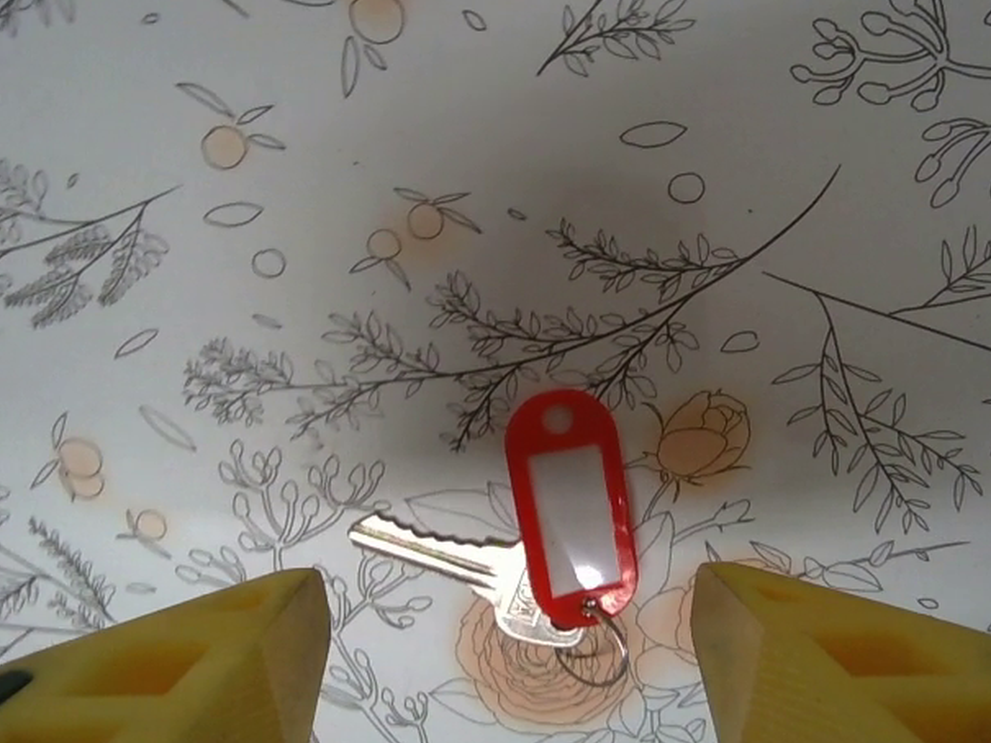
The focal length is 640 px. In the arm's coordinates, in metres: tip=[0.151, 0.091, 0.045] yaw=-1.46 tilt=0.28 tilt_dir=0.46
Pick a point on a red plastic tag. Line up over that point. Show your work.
Red plastic tag: at (572, 508)
Where the gripper would land: (525, 498)
Error right in the picture: about 0.010 m
Error up in the picture: about -0.002 m
Picture right, in the arm's axes = (cos(yaw), sin(yaw)) = (cos(-1.46), sin(-1.46)) = (0.111, -0.994)
Picture up, in the arm's axes = (-sin(yaw), cos(yaw)) = (0.994, 0.111)
Move = error right * picture right + error up * picture up = 0.010 * (0.111, -0.994) + (-0.002) * (0.994, 0.111) = (-0.001, -0.010) m
Target = tip + move = (0.151, 0.091) + (-0.001, -0.010) = (0.150, 0.081) m
Distance to move = sqrt((-0.001)^2 + (-0.010)^2) = 0.010 m
Lined up already (within 0.02 m)? 0.010 < 0.02, so yes
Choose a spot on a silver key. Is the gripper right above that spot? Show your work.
Silver key: at (441, 553)
Where the gripper would land: (525, 498)
Error right in the picture: about -0.018 m
Error up in the picture: about -0.014 m
Picture right, in the arm's axes = (cos(yaw), sin(yaw)) = (cos(-1.46), sin(-1.46)) = (0.111, -0.994)
Picture up, in the arm's axes = (-sin(yaw), cos(yaw)) = (0.994, 0.111)
Move = error right * picture right + error up * picture up = -0.018 * (0.111, -0.994) + (-0.014) * (0.994, 0.111) = (-0.016, 0.016) m
Target = tip + move = (0.151, 0.091) + (-0.016, 0.016) = (0.135, 0.107) m
Distance to move = sqrt((-0.016)^2 + 0.016^2) = 0.023 m
Lined up (within 0.02 m)? 0.023 >= 0.02, so no
